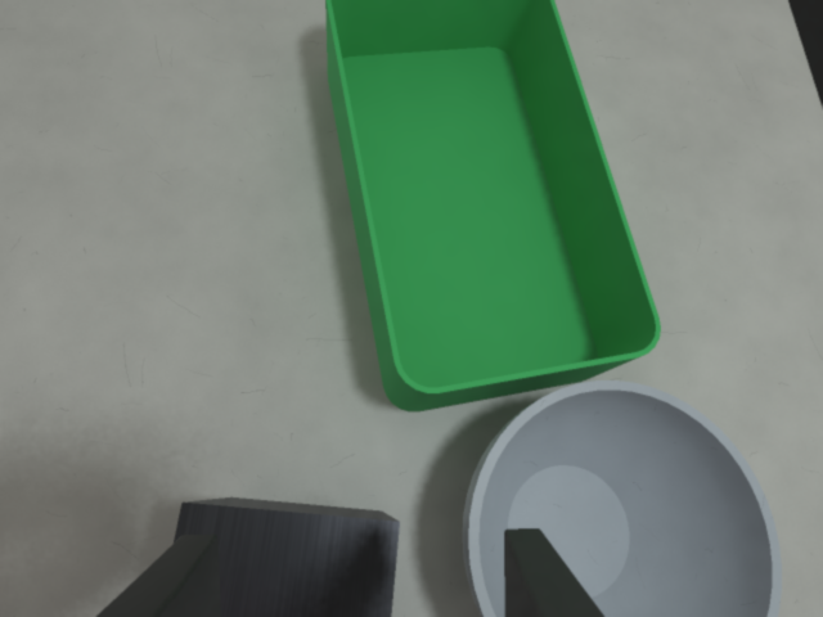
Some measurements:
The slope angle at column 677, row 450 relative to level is 70 deg.
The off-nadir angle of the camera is 19 deg.
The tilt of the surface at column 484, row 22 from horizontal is 90 deg.
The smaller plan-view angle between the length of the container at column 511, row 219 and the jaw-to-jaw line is 80 deg.
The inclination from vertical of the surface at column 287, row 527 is 90 deg.
